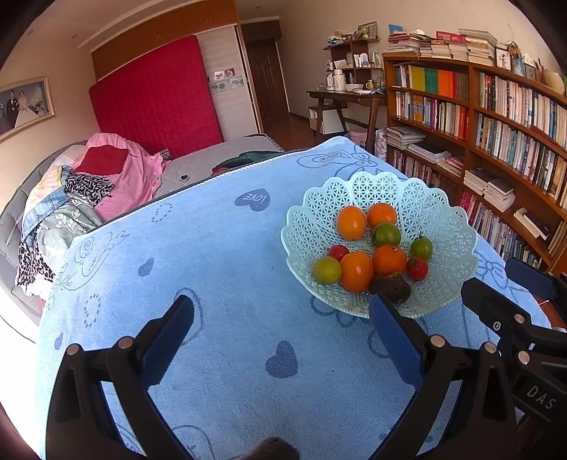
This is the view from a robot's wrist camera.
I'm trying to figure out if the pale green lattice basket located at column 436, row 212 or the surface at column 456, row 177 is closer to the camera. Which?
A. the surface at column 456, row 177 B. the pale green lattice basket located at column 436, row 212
B
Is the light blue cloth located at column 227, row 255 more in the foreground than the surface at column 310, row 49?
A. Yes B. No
A
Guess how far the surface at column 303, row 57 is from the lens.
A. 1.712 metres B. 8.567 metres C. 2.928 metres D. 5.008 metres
C
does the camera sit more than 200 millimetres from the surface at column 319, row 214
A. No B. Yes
B
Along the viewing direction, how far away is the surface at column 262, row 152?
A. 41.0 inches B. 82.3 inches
A
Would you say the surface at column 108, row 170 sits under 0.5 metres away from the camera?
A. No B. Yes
A
